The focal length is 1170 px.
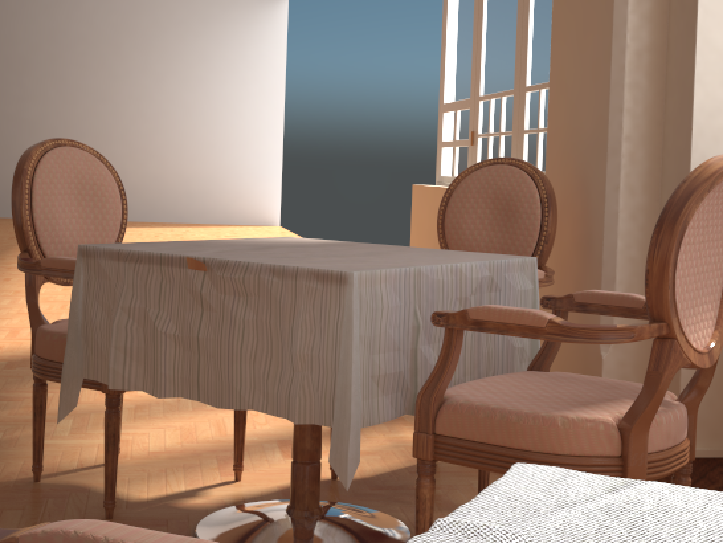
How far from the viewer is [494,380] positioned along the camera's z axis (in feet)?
8.34

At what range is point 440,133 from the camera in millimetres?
7377

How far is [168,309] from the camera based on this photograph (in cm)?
253

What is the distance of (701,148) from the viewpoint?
313 centimetres

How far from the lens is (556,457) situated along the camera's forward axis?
2.20 m

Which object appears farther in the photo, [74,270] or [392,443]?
[392,443]

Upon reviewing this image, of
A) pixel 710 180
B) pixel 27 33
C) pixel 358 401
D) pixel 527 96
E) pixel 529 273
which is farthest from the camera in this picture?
pixel 27 33

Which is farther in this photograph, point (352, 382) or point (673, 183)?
point (673, 183)

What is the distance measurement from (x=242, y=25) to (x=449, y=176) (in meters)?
10.8

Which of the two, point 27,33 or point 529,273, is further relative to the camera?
point 27,33

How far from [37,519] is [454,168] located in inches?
177

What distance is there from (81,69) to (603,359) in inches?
579

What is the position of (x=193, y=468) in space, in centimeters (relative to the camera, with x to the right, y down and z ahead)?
(-48, 56, 341)

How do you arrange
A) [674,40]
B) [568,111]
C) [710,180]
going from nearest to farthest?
[710,180] < [674,40] < [568,111]

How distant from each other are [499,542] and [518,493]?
0.33 feet

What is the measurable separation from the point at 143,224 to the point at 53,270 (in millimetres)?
13836

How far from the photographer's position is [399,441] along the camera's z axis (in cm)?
385

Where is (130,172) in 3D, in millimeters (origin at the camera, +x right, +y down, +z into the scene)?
(-3388, -1449, 17156)

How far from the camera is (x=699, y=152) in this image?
3.13 metres

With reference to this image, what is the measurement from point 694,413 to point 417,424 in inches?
22.5

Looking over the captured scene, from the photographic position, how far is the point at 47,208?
3176 millimetres

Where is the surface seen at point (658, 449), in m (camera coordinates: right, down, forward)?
(0.56, 0.34, 2.26)

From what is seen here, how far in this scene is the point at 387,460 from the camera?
3.60 m
